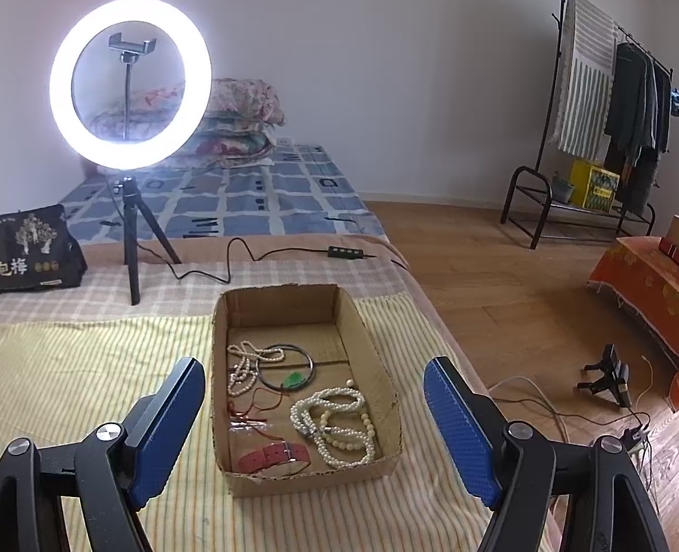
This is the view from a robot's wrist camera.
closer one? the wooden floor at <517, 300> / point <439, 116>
the wooden floor at <517, 300>

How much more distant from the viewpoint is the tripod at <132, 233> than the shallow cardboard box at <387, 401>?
about 132 mm

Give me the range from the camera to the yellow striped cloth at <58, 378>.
about 324 mm

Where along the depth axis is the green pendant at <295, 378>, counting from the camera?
about 395 mm

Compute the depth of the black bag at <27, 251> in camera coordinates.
about 424 mm

